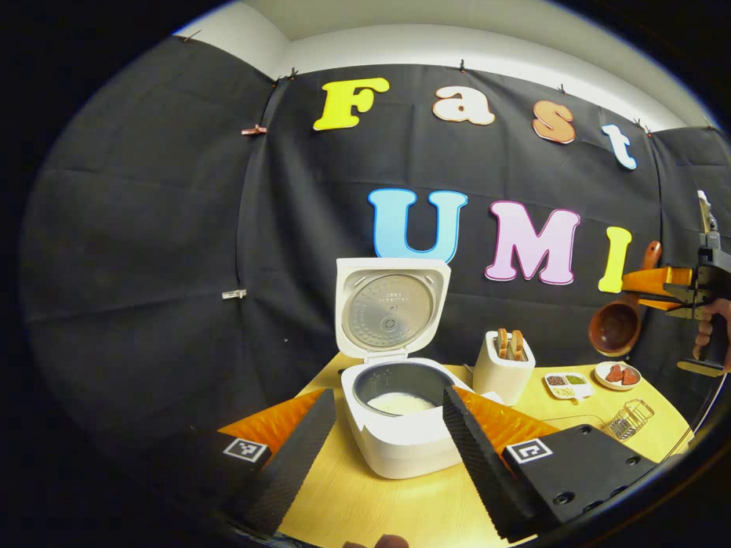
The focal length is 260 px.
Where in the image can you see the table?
(385, 508)

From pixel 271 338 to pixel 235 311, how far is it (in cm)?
19.1

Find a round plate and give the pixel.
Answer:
[617,375]

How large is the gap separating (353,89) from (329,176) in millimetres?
454

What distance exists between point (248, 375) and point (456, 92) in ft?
5.006

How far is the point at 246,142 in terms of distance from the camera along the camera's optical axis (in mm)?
809

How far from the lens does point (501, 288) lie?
75.4 centimetres

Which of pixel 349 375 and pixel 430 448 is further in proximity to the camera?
pixel 349 375

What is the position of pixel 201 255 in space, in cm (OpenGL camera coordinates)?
(-55.5, 7.3, -70.9)

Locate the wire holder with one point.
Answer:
(628, 420)

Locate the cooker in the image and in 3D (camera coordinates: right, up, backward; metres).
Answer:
(401,430), at (0.043, -0.240, -0.275)

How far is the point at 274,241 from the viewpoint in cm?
89.0

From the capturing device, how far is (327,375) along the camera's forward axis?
706mm

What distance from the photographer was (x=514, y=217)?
0.703m

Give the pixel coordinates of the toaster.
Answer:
(503, 371)

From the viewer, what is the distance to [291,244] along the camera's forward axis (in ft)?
2.917

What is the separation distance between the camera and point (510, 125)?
2.104 feet

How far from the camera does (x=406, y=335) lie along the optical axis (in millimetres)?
544

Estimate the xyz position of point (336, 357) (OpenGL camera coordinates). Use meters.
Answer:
(-0.108, -0.334, -0.832)

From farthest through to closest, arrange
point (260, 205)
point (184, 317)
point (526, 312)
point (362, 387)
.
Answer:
point (260, 205)
point (526, 312)
point (184, 317)
point (362, 387)

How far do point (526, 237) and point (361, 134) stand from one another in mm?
709

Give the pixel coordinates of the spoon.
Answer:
(616,324)

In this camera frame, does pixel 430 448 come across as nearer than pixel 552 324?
Yes
